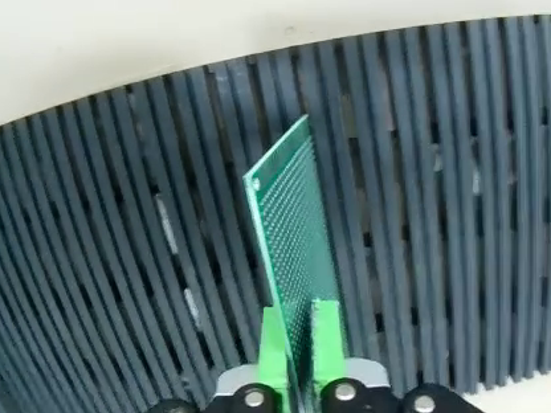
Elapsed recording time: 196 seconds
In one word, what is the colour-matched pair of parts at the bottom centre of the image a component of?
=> Gripper
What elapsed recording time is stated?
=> 196 seconds
Tell me the distance from the viewpoint to the upright board at (x=292, y=221). (in mm) Just the number.
=> 136
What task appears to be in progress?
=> Handling a circuit board at a slotted rack
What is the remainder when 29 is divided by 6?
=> 5
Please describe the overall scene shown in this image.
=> A gripper with bright green fingertips extends from the bottom of the view and holds a thin green perforated board. Behind it is a dark grey surface made of many parallel ridges or slats with narrow gaps between them. A plain, pale surface is visible beyond the curved upper edge of the slats.
